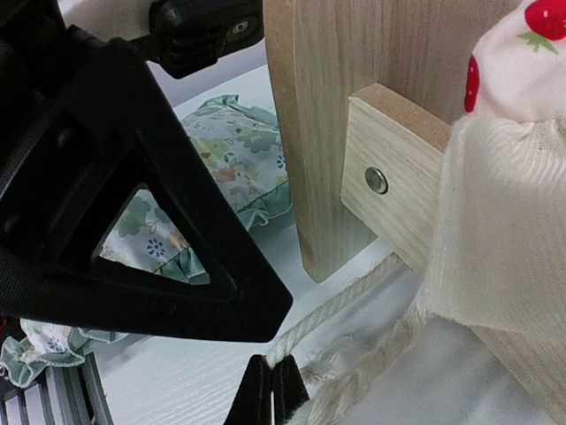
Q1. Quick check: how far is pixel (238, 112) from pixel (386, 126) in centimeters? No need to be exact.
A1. Around 19 cm, point to point.

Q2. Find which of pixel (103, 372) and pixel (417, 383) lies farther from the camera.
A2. pixel (103, 372)

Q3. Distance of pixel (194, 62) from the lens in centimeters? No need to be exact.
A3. Around 11 cm.

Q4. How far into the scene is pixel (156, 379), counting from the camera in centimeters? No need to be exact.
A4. I'd estimate 16 cm.

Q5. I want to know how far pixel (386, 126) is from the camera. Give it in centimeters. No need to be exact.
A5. 8 cm or so.

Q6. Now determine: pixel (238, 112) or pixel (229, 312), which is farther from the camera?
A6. Looks like pixel (238, 112).

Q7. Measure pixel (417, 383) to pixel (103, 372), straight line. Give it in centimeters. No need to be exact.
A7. Just about 20 cm.

